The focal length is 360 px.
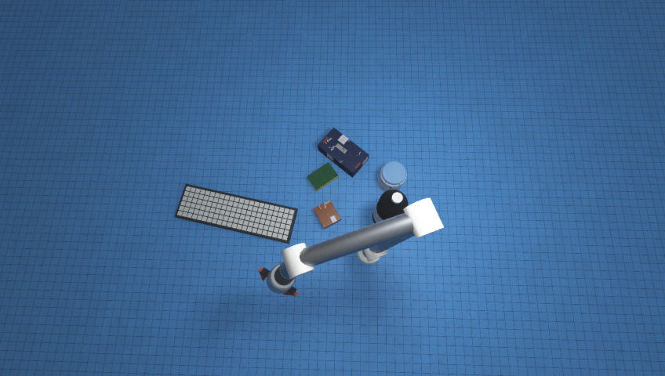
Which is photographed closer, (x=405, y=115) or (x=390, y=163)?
(x=390, y=163)

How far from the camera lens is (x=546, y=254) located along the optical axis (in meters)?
1.273

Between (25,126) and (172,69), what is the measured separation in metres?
0.615

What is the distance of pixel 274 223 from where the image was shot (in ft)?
4.283

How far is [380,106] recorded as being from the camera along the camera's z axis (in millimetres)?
1432

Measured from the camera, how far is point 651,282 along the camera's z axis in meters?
1.242

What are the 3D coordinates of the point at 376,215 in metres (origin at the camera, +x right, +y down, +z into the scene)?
(0.145, 0.090, 1.208)

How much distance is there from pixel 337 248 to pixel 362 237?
68mm

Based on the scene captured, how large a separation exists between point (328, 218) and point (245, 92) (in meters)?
0.625

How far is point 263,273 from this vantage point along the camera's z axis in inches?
41.39

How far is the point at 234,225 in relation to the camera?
1306 millimetres

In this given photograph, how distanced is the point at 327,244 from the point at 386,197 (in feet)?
0.936

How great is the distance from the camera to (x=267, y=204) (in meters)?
1.323

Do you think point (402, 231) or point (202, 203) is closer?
point (402, 231)

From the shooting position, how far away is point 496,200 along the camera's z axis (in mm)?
1326

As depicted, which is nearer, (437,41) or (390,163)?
(390,163)

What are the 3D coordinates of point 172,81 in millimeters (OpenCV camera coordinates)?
(-657, -438, 1482)
